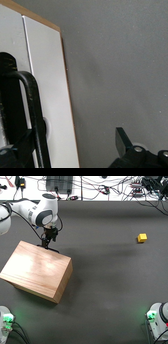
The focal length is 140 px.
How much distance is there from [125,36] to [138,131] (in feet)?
0.61

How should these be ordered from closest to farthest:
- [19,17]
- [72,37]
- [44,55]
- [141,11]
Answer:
[19,17]
[44,55]
[141,11]
[72,37]

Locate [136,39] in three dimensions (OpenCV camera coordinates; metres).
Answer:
(0.095, -0.080, 0.245)

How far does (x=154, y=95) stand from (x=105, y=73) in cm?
10.0

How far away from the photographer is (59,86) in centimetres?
25.1

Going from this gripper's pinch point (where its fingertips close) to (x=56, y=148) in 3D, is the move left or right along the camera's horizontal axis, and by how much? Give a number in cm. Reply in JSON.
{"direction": "left", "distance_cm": 3.6}

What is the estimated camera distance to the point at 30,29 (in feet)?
0.63

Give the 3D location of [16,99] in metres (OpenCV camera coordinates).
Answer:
(-0.077, 0.018, 0.155)

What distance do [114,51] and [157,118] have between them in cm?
15.2

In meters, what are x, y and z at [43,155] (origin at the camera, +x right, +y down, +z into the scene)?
(-0.043, 0.075, 0.142)

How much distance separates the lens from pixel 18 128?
154 millimetres

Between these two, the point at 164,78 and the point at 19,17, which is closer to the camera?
the point at 19,17

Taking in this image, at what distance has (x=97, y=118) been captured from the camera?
0.29 metres

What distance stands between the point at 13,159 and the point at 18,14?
16.4cm

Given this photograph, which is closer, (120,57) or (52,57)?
(52,57)

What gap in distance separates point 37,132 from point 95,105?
0.16 m

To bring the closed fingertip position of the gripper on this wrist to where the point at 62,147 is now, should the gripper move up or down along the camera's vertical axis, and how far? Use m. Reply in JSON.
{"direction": "down", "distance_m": 0.048}

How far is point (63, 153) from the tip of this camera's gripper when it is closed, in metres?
0.10

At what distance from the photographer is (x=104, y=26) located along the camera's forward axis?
0.26 meters

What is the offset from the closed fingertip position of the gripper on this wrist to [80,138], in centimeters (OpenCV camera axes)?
(0.1, 6.0, 14.3)

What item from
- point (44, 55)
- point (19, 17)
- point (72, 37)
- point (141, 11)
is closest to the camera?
point (19, 17)

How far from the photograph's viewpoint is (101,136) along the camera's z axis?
0.29 meters

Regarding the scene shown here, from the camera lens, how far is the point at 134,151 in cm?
10.2

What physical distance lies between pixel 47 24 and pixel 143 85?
20.6 cm

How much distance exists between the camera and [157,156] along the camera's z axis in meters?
0.10

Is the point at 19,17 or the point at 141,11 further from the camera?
the point at 141,11

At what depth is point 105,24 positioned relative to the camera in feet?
0.85
